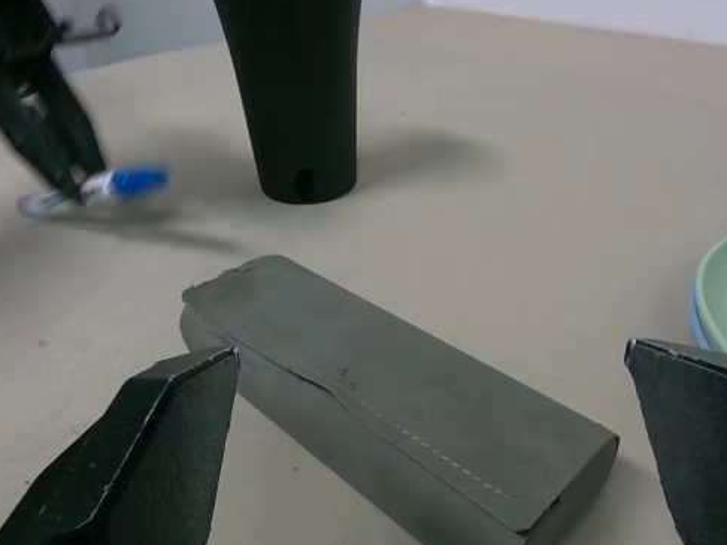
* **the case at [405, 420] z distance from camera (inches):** 6.3
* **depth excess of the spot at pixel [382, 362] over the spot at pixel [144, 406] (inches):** 4.4
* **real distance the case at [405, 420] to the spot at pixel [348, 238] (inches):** 6.2
